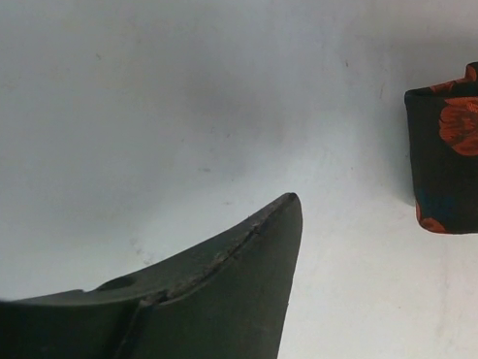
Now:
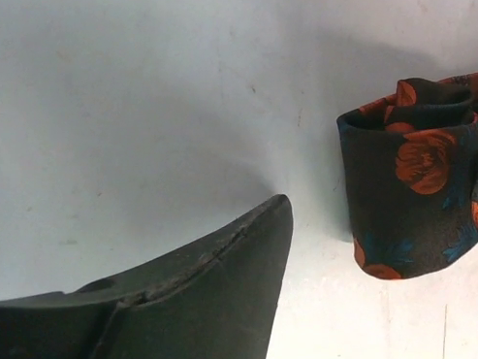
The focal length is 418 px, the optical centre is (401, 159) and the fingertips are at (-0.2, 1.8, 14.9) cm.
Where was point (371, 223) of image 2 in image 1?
[422, 180]
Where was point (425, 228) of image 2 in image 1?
[469, 188]
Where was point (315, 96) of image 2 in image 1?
[396, 73]
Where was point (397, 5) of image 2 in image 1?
[471, 0]
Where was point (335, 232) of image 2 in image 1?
[404, 195]
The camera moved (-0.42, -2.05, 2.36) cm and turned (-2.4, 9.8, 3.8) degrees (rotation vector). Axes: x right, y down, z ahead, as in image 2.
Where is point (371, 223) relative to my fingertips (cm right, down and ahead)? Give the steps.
Match in image 1: (422, 180)
Lens distortion: small
Without the rotation = (422, 180) rotated by (2.4, -9.8, -3.8) degrees = (351, 163)
Shift in y = 163 - 223 = -60 px
Pixels from centre = 163 - 159 = 4 px
Depth = (focal length * move down - pixels from centre * move ahead) / shift = (418 * (-2.05) - 4 * 2.36) / (-60) = (-856.9 - 9.44) / (-60) = -866.34 / (-60) = 14.4 cm
Right of the camera = (x - centre x) * depth / focal length = (371 - 401) * 14.4 / 418 = -1.0 cm
Down from the camera = (y - centre y) * depth / focal length = (223 - 159) * 14.4 / 418 = 2.2 cm
From the fingertips = (right, down, depth) - fingertips = (-1.0, 2.2, 14.4) - (-0.2, 1.8, 14.9) = (-0.8, 0.4, -0.5) cm
Would closing now pinch that exact spot? yes
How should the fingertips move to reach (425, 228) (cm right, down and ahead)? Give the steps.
Match in image 1: (469, 188)
Lens distortion: small
Without the rotation = (469, 188) rotated by (2.4, -9.8, -3.8) degrees = (398, 168)
Shift in y = 168 - 228 = -60 px
Pixels from centre = 168 - 159 = 9 px
Depth = (focal length * move down - pixels from centre * move ahead) / shift = (418 * (-2.05) - 9 * 2.36) / (-60) = (-856.9 - 21.24) / (-60) = -878.14 / (-60) = 14.6 cm
Right of the camera = (x - centre x) * depth / focal length = (425 - 401) * 14.6 / 418 = 0.8 cm
Down from the camera = (y - centre y) * depth / focal length = (228 - 159) * 14.6 / 418 = 2.4 cm
From the fingertips = (right, down, depth) - fingertips = (0.8, 2.4, 14.6) - (-0.2, 1.8, 14.9) = (1.0, 0.6, -0.3) cm
Would closing now pinch that exact spot? yes
